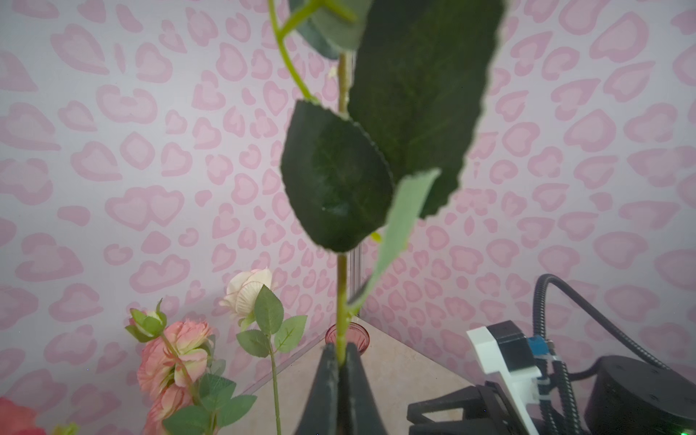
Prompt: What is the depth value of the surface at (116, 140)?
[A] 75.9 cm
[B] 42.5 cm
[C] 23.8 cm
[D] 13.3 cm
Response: B

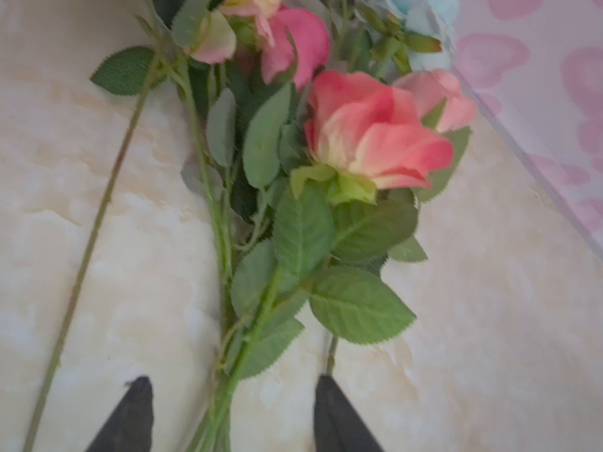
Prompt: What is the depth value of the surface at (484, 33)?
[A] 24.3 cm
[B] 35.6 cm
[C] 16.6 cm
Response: B

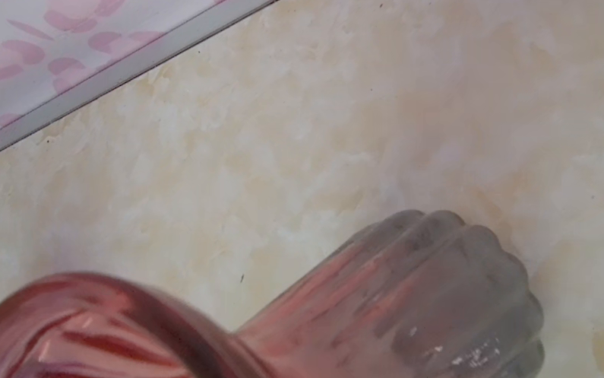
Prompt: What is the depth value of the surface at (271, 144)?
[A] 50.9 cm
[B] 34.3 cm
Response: B

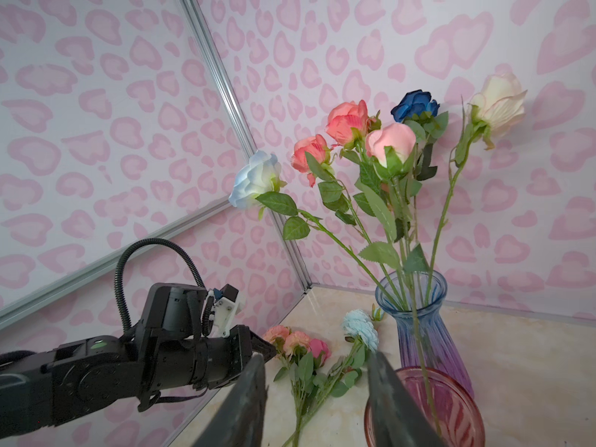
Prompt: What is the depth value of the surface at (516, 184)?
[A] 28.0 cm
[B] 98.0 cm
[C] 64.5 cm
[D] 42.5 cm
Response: D

